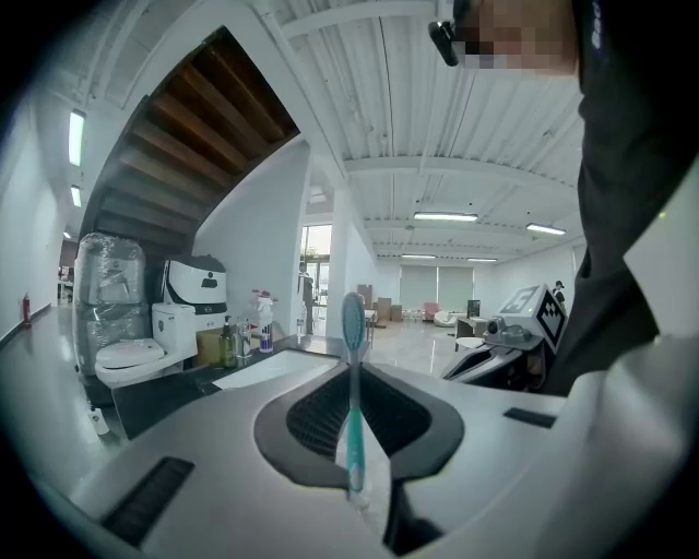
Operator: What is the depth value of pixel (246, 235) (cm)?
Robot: Roughly 146.0 cm from the viewpoint.
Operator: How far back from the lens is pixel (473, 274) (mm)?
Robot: Depth: 4193 mm.
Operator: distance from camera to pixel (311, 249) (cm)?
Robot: About 422.9 cm.
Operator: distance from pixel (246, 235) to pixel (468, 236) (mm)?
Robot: I get 4496 mm.
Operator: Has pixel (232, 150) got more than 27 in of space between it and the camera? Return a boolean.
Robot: true
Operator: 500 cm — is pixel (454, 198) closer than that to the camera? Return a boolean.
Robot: true
